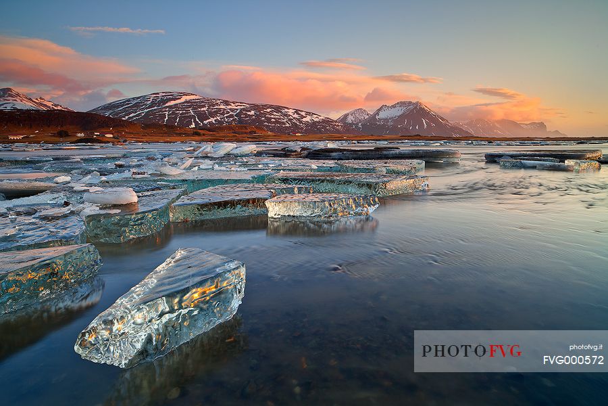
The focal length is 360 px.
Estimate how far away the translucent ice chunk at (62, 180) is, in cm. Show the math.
Endpoints: (53, 180), (71, 178)
Real size ~ 34.6 cm
Apparent size = sqrt((71 - 53)**2 + (180 - 178)**2) = 18 px
Depth = focal length * real size / apparent size = 360 * 34.6 / 18 = 692.0 cm
